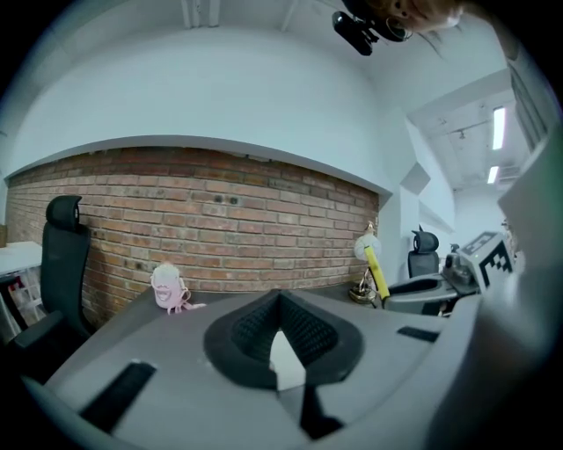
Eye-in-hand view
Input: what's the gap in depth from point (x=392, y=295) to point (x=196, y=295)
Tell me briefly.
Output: 13.7 inches more distance.
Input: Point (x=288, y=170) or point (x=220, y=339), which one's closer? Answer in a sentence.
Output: Point (x=220, y=339) sits closer.
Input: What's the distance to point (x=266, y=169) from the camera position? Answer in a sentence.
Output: The depth is 25.6 inches.
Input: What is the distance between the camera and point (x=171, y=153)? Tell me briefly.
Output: 19.4 inches or so.
